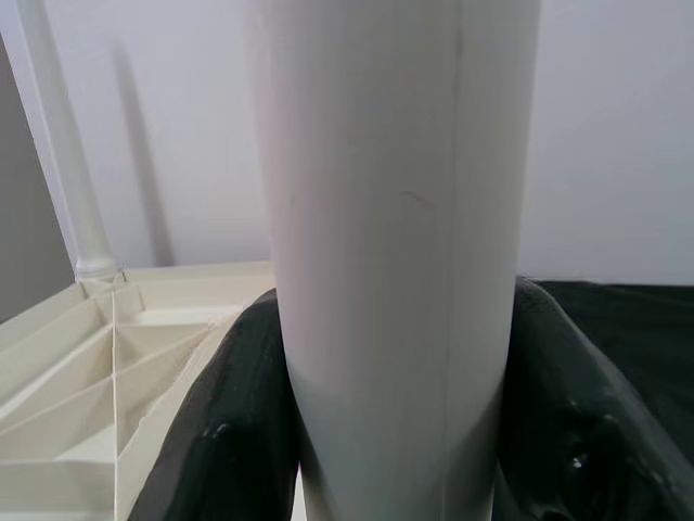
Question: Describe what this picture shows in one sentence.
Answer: A large, smooth white cylinder stands between two black gripper fingers, with a cream ribbed plastic piece and a thin white pole to the left and a pale surface behind.

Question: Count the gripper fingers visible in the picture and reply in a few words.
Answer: Two gripper fingers

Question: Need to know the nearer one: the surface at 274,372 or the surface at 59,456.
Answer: The surface at 274,372.

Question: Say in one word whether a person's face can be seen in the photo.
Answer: No

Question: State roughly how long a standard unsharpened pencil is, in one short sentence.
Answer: A standard unsharpened pencil is about 19 centimetres long.

